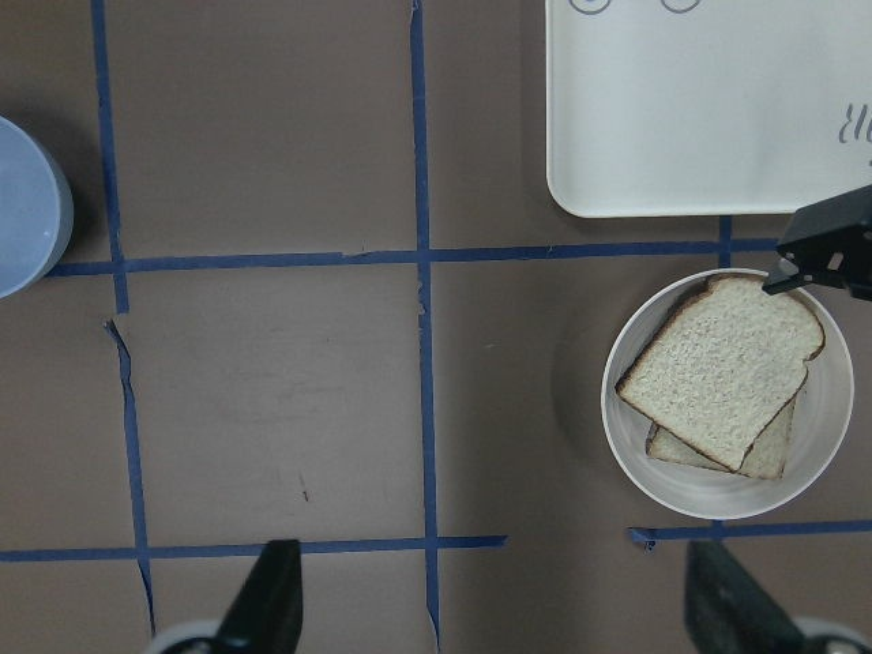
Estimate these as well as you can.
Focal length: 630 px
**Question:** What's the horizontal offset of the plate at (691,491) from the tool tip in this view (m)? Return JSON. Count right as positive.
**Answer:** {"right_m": 0.195}

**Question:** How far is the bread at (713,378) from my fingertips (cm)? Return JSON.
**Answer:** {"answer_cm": 38.4}

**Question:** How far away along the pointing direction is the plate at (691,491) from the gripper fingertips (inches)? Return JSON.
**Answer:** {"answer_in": 13.8}

